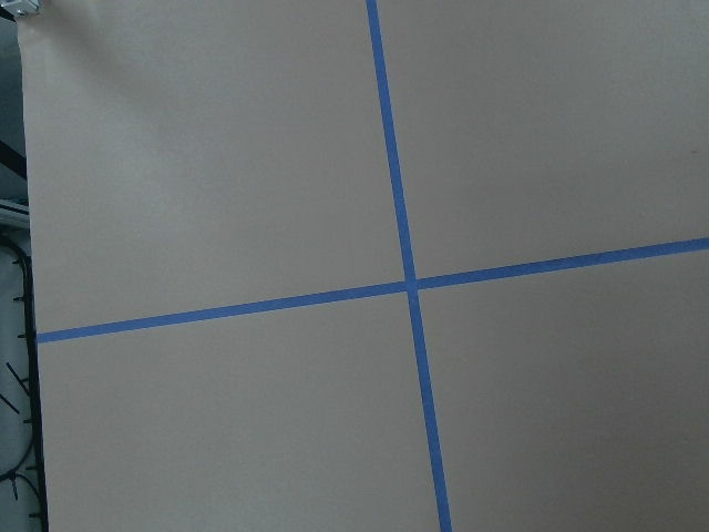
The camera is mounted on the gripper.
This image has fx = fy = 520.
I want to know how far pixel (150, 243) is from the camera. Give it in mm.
523
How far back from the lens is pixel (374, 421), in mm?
468
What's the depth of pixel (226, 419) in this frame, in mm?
493
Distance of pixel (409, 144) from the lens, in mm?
485
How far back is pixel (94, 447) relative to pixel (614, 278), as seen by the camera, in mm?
69
